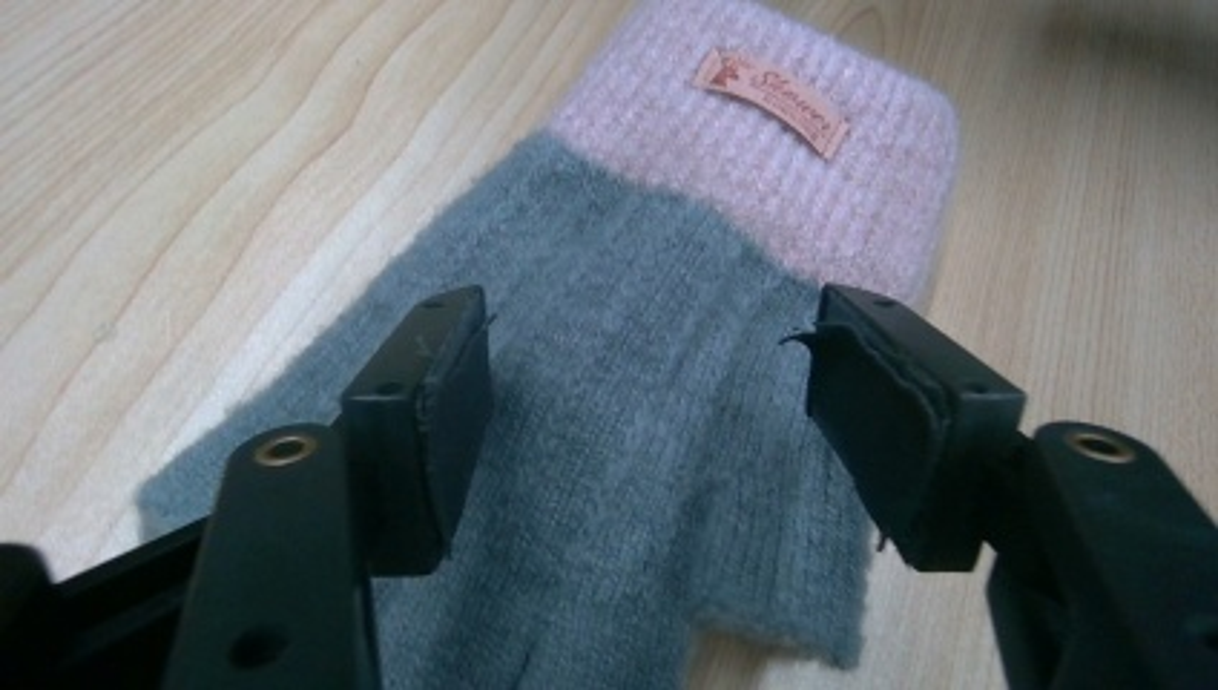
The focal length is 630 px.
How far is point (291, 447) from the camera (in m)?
0.070
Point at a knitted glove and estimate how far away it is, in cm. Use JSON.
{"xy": [670, 461], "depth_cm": 11.4}
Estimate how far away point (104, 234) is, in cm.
13.6
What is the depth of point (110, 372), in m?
0.123
